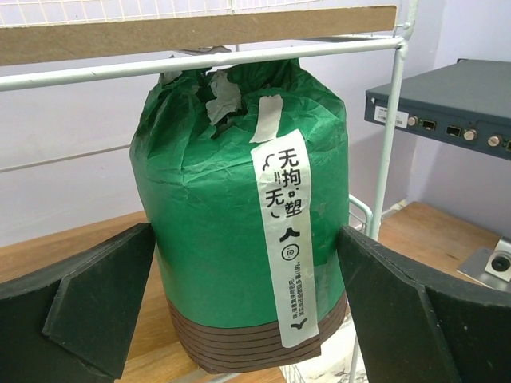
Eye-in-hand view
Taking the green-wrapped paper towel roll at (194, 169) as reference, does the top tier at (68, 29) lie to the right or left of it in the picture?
left
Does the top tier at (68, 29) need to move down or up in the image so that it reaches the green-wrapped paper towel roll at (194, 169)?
down
